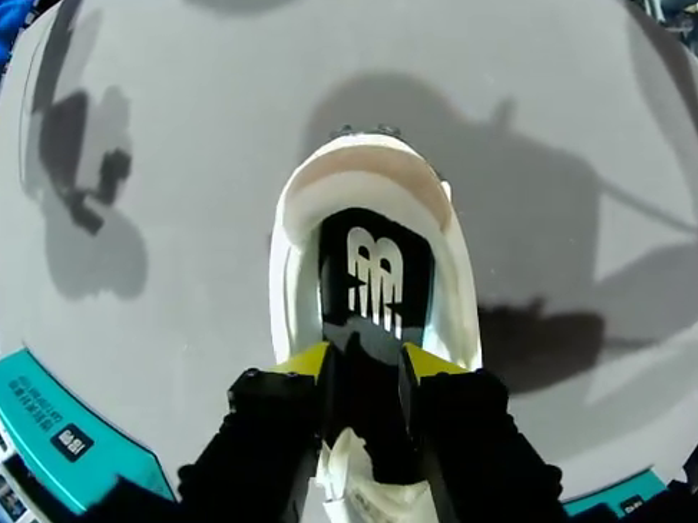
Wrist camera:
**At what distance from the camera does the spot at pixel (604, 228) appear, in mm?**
Approx. 171mm.

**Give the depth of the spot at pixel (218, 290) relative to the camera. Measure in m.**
Approx. 0.210m.

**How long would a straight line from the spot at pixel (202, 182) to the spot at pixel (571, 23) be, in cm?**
Approx. 32.3cm.

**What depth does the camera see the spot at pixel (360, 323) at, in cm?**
Approx. 12.3cm.

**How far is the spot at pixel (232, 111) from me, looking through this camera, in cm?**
Approx. 18.4cm.

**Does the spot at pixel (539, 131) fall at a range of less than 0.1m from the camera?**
No.

